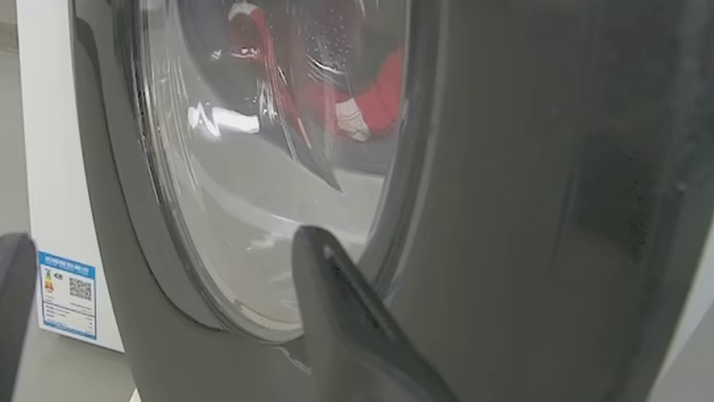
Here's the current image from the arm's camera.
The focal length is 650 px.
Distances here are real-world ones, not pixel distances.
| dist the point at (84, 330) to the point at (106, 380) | 6.0 centimetres |
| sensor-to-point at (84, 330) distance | 64.7 centimetres |
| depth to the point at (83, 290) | 61.9 centimetres |
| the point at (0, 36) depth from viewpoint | 114.1 centimetres |
